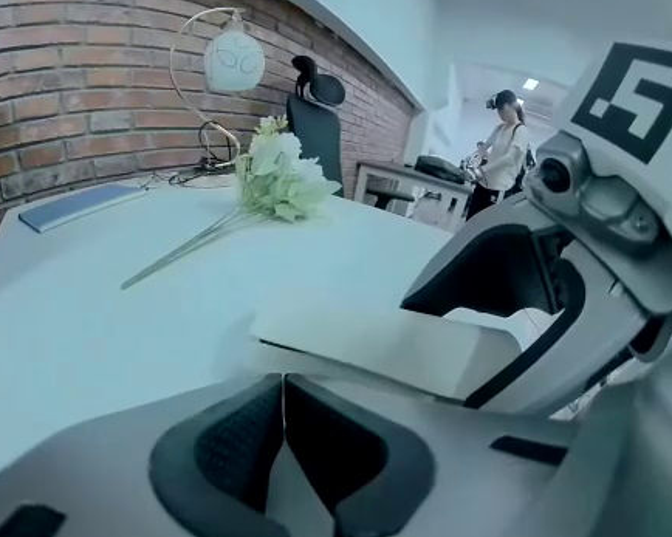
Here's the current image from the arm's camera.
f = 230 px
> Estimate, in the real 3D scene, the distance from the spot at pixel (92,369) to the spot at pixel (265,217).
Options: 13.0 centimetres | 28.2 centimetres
28.2 centimetres
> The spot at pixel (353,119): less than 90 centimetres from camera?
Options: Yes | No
No
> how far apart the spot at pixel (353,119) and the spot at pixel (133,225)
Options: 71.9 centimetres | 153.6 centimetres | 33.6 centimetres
153.6 centimetres
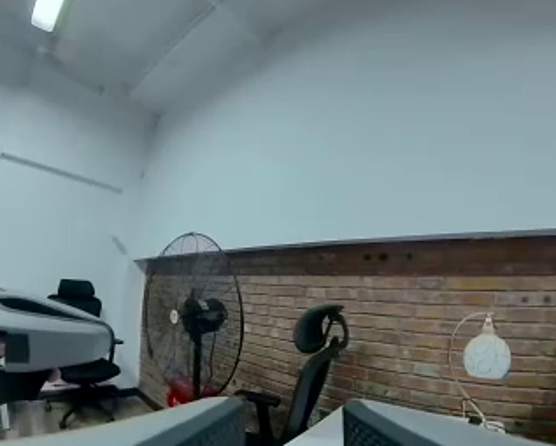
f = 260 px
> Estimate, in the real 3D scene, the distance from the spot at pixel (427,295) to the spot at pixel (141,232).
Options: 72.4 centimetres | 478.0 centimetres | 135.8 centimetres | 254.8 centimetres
254.8 centimetres
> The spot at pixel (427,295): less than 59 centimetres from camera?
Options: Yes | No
No
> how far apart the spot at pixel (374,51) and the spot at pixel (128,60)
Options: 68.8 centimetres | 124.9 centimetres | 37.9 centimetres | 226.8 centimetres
226.8 centimetres
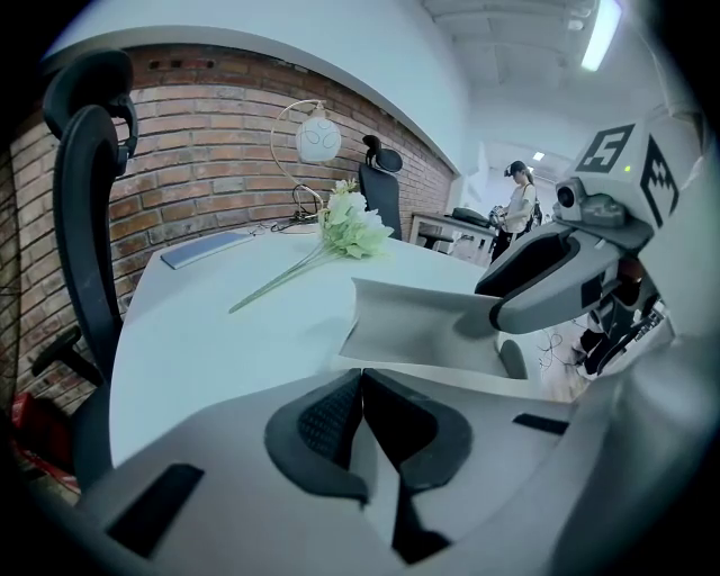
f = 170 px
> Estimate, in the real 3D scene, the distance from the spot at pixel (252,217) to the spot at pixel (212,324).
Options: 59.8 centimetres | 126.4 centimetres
59.8 centimetres
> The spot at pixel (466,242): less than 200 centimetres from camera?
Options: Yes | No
No
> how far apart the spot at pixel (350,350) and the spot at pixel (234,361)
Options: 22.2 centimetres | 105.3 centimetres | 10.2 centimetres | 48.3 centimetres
10.2 centimetres
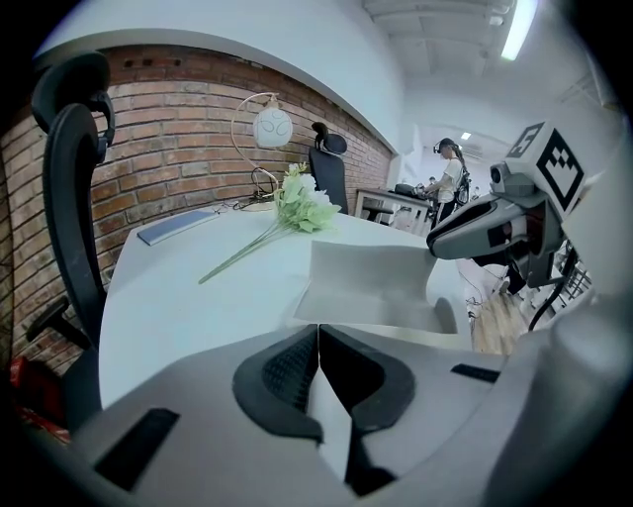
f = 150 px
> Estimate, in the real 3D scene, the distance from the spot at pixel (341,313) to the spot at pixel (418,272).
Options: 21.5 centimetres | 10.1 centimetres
10.1 centimetres
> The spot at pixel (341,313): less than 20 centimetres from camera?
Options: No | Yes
Yes
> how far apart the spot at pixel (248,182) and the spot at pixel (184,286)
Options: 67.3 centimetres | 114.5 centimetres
67.3 centimetres
